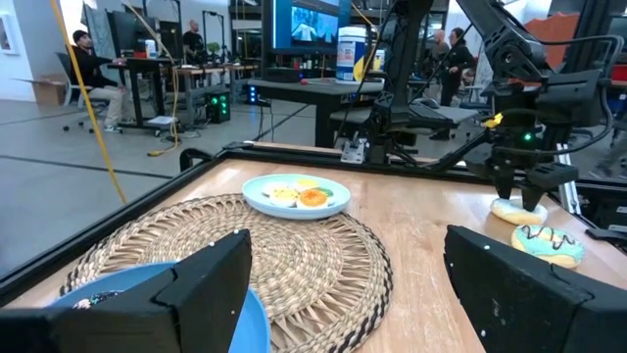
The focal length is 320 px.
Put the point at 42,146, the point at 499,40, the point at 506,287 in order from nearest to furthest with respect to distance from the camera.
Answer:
the point at 506,287 < the point at 499,40 < the point at 42,146

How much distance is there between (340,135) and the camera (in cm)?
111.3

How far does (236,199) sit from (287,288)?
0.247 m

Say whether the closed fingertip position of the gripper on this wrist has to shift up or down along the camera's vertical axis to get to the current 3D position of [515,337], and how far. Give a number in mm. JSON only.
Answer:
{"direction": "down", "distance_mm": 18}

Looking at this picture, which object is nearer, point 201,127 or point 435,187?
point 435,187

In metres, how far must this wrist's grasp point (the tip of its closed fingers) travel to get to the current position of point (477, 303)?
0.044

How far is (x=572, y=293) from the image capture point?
0.061 m

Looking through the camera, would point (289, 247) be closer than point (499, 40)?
Yes

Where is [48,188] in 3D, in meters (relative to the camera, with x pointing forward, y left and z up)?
(2.411, 2.057, -0.068)

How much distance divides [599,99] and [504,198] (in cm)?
20.8

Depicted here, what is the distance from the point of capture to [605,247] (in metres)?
0.466

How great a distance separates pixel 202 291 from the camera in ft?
0.229

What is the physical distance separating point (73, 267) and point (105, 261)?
31 mm

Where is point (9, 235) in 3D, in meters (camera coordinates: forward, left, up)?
(1.812, 1.769, -0.323)

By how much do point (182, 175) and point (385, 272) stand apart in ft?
1.428

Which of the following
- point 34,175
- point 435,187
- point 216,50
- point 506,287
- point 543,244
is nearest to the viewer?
point 506,287

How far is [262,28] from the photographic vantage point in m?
1.138

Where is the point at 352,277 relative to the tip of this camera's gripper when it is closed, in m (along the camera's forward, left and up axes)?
(0.259, -0.032, -0.094)

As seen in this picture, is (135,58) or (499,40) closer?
(499,40)

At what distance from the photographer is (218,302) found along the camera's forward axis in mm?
79

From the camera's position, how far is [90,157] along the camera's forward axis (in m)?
3.083

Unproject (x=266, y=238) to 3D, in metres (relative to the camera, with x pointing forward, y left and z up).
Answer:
(0.437, 0.068, -0.081)

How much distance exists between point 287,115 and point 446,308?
179.63 inches

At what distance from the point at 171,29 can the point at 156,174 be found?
1969 mm

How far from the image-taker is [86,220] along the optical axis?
2.017m

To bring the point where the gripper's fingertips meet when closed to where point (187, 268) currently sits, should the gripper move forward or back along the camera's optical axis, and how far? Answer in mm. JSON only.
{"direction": "back", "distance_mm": 35}

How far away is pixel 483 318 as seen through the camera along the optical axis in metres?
0.085
